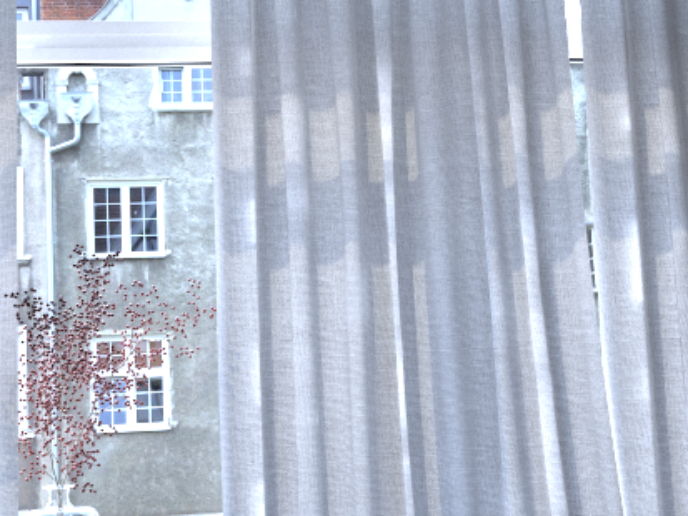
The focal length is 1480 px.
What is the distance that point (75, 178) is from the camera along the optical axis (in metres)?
3.74

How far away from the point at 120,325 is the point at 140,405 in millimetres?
201

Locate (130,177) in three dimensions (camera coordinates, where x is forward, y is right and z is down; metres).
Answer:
(3.76, -0.53, -0.20)

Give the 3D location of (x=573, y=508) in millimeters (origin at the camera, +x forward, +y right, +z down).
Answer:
(3329, 517, 563)

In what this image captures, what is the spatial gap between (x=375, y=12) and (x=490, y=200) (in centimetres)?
52

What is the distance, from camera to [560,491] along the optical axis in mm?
3388

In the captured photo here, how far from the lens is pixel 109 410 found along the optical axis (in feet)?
12.1

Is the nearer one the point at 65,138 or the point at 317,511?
the point at 317,511

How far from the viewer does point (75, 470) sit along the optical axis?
367 cm

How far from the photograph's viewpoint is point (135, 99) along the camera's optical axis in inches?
149

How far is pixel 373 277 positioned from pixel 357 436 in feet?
1.18

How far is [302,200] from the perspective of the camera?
3.40 m

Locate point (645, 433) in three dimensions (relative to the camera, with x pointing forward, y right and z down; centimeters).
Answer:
(343, 70, 41)

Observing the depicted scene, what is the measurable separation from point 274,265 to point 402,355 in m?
0.35

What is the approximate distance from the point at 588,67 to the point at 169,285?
1170 mm

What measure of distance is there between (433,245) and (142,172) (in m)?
0.81

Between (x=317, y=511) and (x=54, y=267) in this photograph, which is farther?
(x=54, y=267)

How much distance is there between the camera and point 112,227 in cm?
374

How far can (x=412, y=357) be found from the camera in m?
3.34

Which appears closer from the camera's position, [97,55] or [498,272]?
[498,272]

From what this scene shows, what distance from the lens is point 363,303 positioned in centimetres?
339
